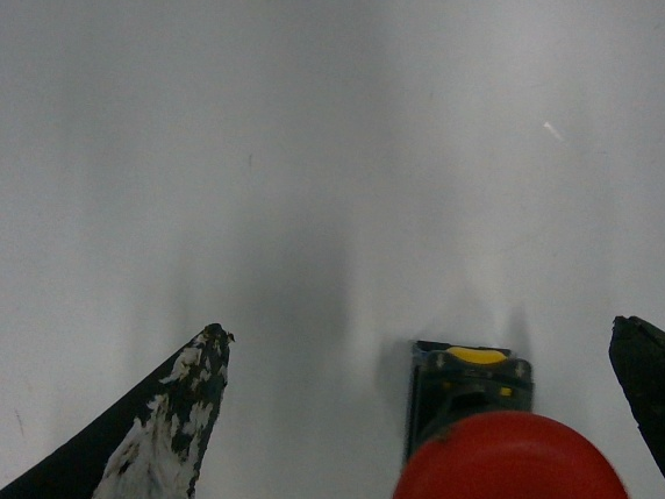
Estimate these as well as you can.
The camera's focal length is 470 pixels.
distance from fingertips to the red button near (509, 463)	4 centimeters.
